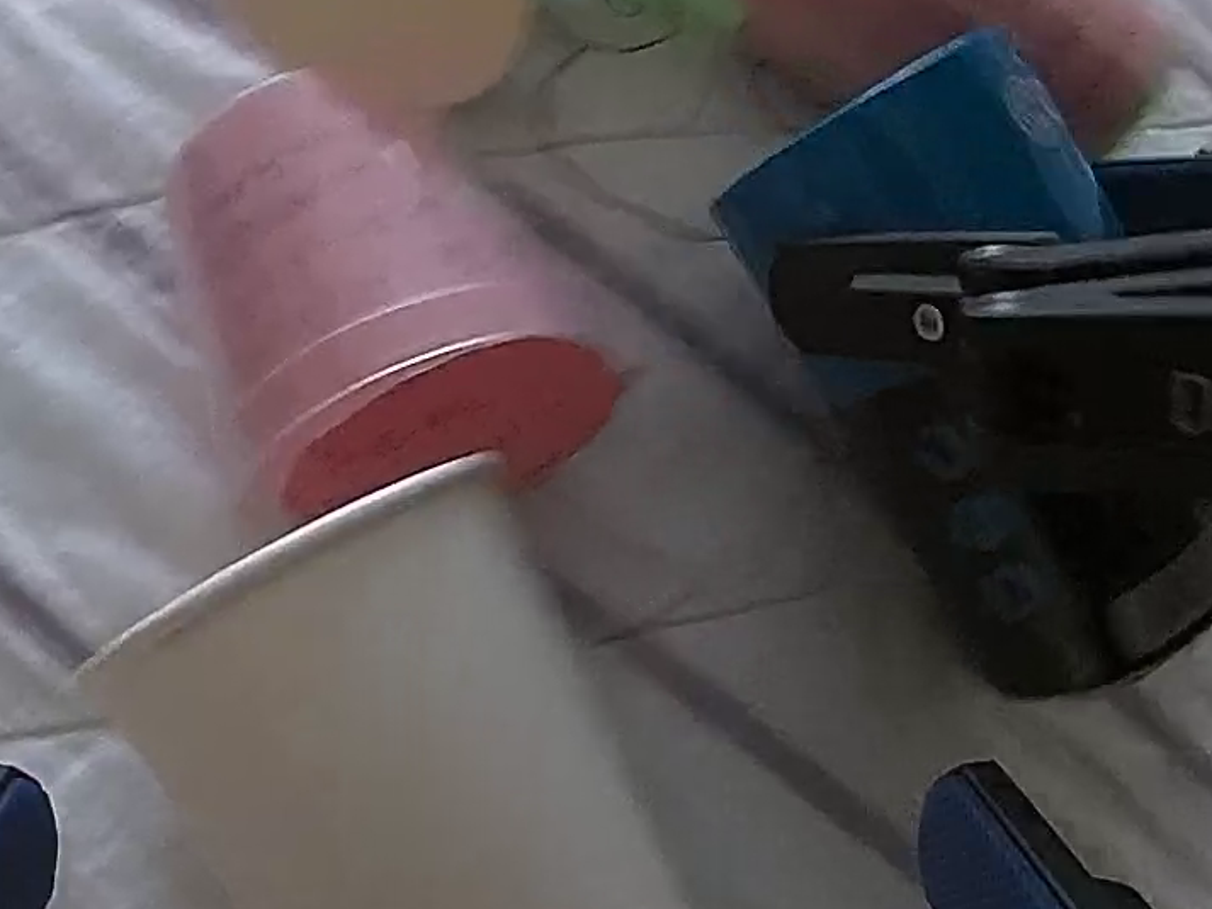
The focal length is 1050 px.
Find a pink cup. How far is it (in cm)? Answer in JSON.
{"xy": [369, 306], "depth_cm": 14.8}
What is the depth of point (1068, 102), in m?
0.18
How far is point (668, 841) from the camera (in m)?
0.18
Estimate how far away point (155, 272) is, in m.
0.21
